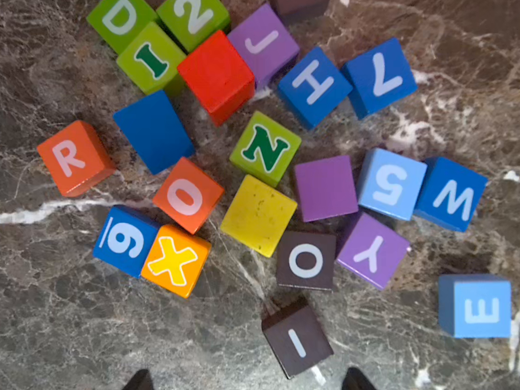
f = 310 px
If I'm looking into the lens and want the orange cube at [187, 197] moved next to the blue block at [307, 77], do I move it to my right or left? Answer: left
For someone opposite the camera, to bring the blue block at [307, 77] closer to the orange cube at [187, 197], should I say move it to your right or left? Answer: right
